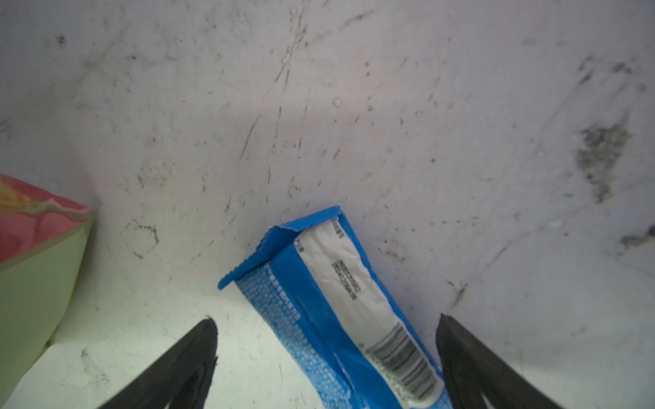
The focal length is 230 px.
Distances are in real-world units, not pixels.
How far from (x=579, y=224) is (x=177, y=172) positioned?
0.592 ft

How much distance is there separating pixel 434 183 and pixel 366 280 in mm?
48

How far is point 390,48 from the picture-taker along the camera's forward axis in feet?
0.312

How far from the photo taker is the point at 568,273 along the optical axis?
0.303 ft

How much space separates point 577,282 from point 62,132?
0.264 meters

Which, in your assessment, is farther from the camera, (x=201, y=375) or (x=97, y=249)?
(x=97, y=249)

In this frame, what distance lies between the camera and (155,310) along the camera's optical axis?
5.25 inches

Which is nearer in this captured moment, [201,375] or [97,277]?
[201,375]

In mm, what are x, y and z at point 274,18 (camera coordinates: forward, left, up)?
(102, 22, 75)

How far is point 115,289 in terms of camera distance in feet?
0.450

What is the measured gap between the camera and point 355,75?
9.9 centimetres

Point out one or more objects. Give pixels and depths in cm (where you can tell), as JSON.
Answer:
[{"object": "bag", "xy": [35, 283]}, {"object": "small blue packet", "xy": [340, 301], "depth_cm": 9.3}]

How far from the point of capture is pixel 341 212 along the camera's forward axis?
10.4 centimetres

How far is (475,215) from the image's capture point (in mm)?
96

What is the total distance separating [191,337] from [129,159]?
99 mm

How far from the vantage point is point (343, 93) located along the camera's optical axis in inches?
3.96

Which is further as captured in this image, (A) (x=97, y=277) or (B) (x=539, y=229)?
(A) (x=97, y=277)

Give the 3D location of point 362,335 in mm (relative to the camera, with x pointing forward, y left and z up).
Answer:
(93, -16, -52)
